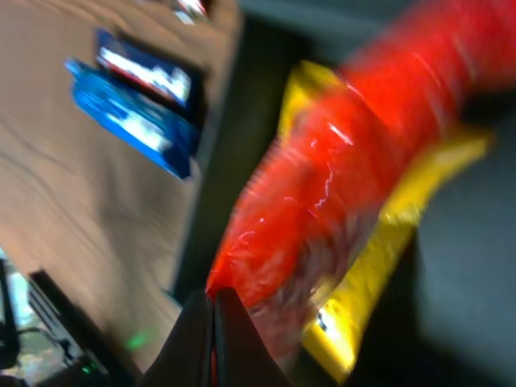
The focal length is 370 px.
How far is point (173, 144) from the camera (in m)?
0.290
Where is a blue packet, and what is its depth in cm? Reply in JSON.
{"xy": [157, 131], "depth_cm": 29.1}
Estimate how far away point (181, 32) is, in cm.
31.1
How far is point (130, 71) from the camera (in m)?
0.334
